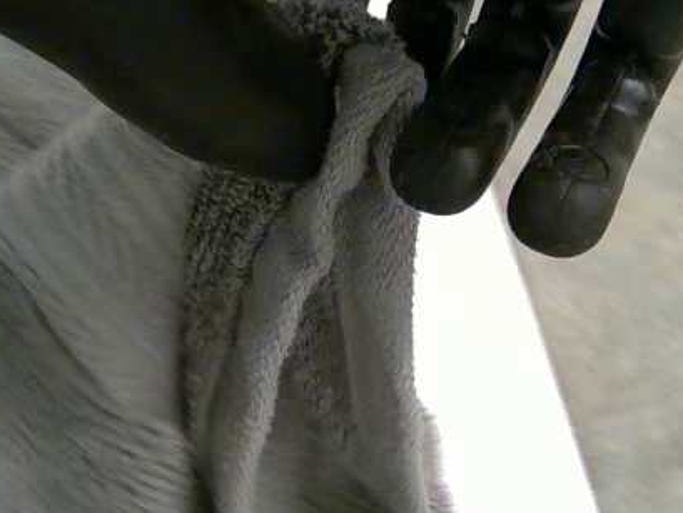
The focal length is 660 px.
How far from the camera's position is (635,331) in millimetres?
594

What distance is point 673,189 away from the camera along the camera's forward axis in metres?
0.61

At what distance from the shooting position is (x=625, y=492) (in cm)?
56.2

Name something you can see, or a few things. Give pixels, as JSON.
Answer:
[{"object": "towel", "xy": [74, 418]}]

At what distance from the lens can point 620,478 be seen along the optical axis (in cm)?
56.7

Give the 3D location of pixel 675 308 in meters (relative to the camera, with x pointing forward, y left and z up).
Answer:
(0.579, -0.298, -0.046)

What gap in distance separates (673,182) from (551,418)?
25.0 centimetres

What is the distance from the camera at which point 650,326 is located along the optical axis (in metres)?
0.59

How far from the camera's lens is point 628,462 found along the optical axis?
0.57 meters

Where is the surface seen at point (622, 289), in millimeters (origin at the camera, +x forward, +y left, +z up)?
(611, -263, -31)

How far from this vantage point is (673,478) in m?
0.54

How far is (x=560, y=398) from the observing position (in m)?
0.61
